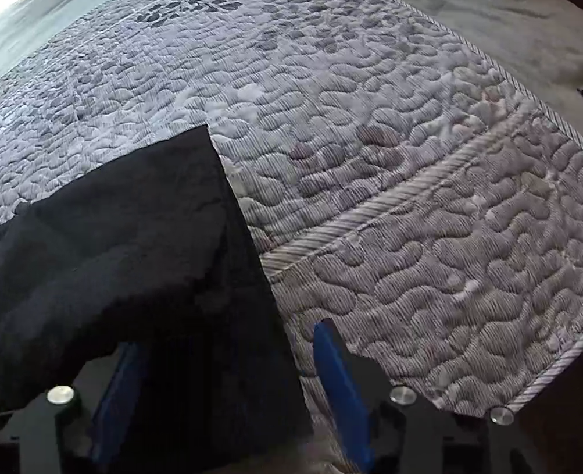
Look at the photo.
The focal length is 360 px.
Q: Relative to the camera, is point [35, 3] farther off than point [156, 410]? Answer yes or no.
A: yes
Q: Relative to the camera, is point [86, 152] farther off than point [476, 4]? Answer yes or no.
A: no
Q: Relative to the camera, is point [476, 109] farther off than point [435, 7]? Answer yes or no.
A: no
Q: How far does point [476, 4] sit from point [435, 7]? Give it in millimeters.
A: The segment joining point [435, 7] and point [476, 4] has a length of 76 millimeters.
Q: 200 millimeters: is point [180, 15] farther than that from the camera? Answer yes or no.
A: yes
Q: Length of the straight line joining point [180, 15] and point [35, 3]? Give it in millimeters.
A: The Euclidean distance from point [180, 15] to point [35, 3] measures 836 millimeters.
